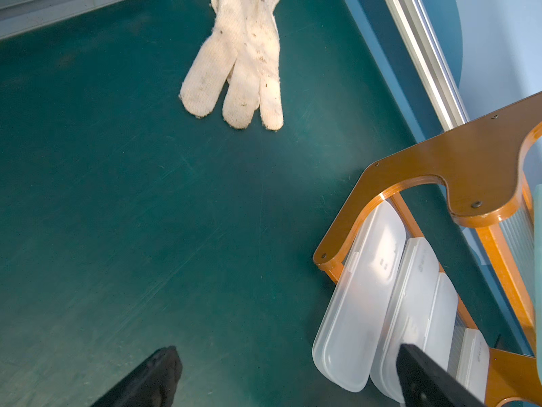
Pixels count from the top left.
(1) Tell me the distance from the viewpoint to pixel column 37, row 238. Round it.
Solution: 15cm.
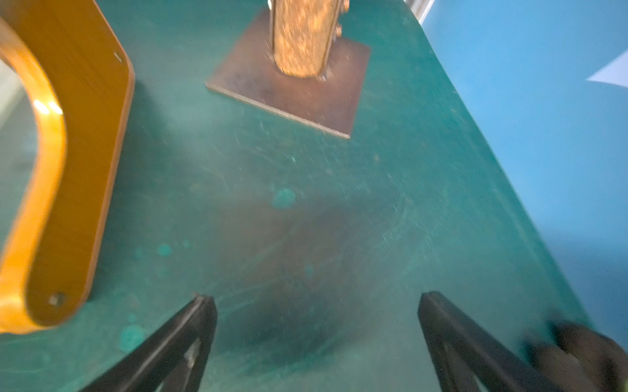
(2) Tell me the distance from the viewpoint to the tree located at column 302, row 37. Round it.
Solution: 21cm.
